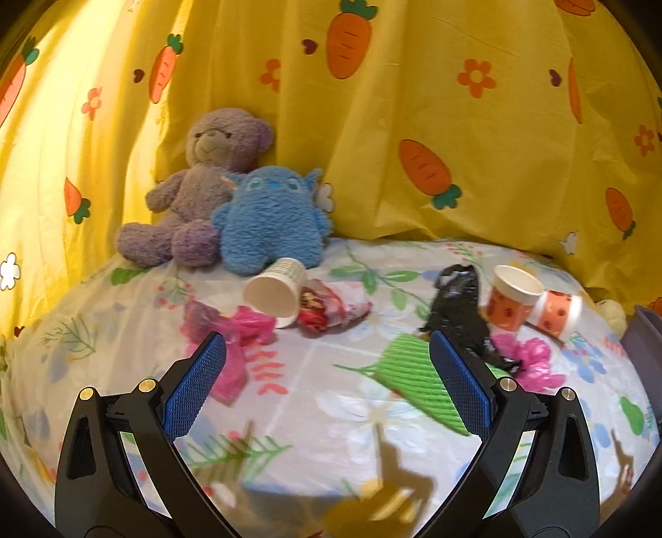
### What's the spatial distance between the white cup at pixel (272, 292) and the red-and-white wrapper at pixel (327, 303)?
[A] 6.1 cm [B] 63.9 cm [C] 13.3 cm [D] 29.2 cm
[A]

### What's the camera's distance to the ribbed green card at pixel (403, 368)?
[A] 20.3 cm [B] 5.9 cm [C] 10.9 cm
[A]

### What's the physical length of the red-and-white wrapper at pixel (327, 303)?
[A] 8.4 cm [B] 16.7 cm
[A]

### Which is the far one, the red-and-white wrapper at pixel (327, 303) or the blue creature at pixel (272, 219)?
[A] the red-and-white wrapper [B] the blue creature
[B]

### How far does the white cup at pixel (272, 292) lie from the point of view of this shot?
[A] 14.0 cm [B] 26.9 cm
[B]

